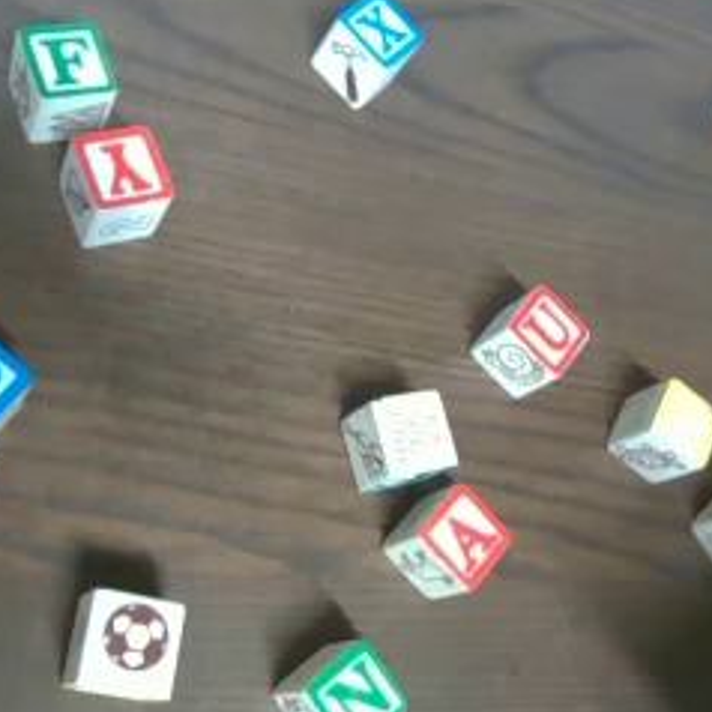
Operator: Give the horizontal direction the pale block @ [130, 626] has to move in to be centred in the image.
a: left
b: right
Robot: b: right
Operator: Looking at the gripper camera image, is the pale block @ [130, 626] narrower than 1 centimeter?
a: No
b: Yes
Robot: a: No
